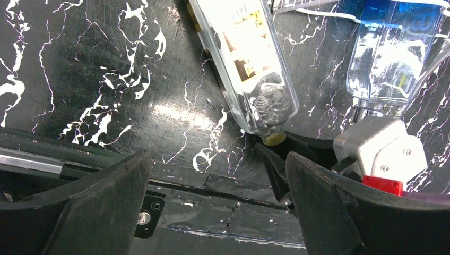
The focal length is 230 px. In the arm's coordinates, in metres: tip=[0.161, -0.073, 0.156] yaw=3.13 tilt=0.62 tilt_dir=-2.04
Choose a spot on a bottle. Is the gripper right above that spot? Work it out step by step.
Bottle: pixel (399, 25)
Where the gripper would land: (183, 108)
Error right in the image ≈ 0.227 m
Error up in the image ≈ 0.093 m
Image right, in the arm's axes = (cos(yaw), sin(yaw)) = (cos(3.13), sin(3.13)) = (-1.000, 0.012)
Image up, in the arm's axes = (-sin(yaw), cos(yaw)) = (-0.012, -1.000)
Move = error right * image right + error up * image up = 0.227 * (-1.000, 0.012) + 0.093 * (-0.012, -1.000) = (-0.228, -0.090) m
New position = tip + move = (0.161, -0.073) + (-0.228, -0.090) = (-0.067, -0.163) m
Distance to move = sqrt((-0.228)^2 + (-0.090)^2) = 0.245 m
Lined up (within 0.02 m)? 0.245 >= 0.02, so no
